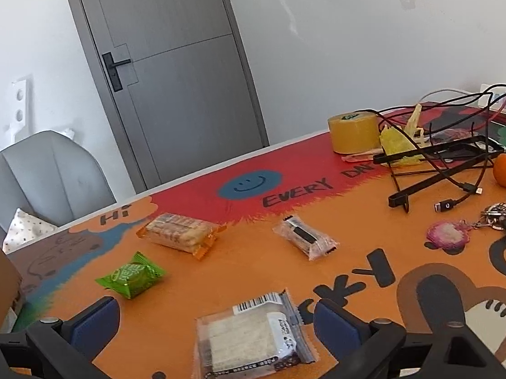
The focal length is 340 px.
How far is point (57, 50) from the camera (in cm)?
156.1
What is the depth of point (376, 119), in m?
0.452
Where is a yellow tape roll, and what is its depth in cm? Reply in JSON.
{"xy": [354, 133], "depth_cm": 45.7}
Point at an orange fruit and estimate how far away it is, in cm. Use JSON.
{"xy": [503, 174], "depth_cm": 27.4}
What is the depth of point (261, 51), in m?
1.588
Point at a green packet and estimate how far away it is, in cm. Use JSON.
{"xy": [140, 274], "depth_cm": 31.6}
